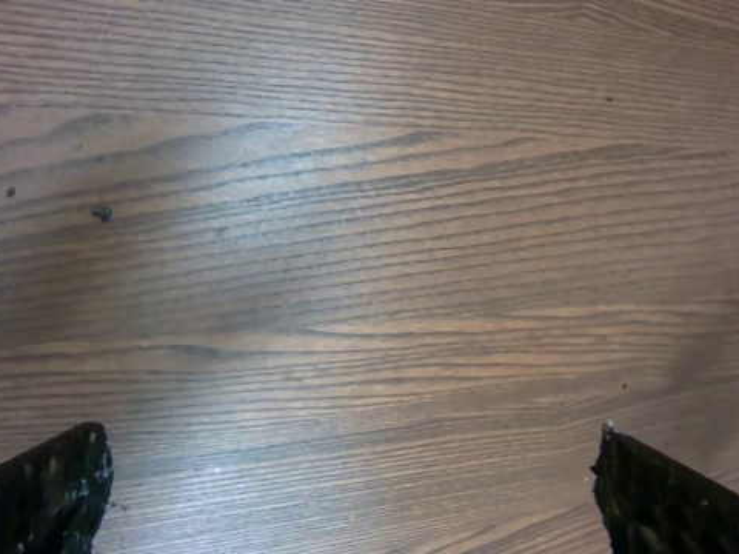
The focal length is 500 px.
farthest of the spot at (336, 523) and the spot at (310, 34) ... spot at (336, 523)
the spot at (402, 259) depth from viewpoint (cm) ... 32.1
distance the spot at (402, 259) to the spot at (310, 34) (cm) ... 14.3
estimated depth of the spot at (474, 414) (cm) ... 35.6
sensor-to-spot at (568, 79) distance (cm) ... 34.5
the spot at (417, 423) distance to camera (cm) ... 34.1
